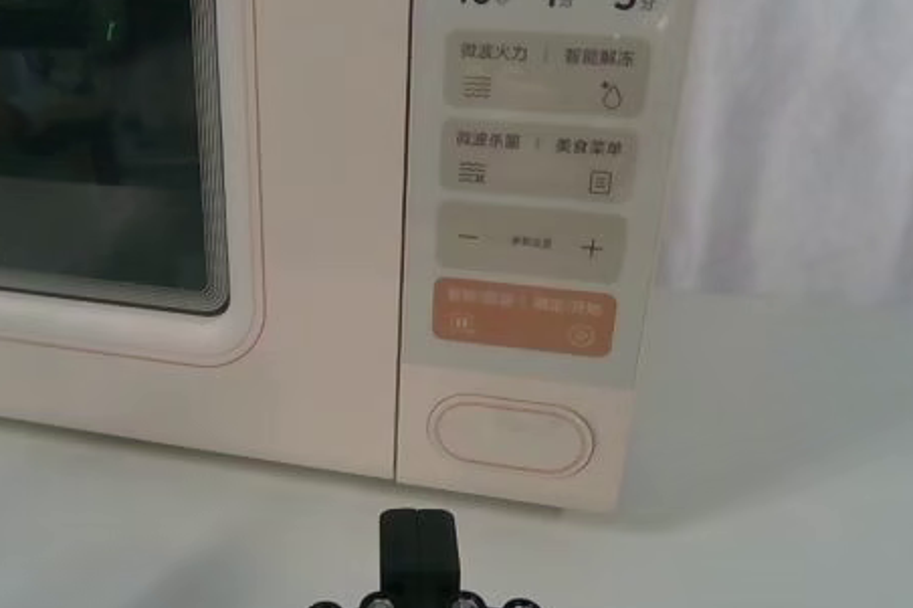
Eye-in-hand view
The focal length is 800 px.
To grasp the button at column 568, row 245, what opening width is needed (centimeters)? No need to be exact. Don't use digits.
Two centimetres.
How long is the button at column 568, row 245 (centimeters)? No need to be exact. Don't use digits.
Six centimetres.
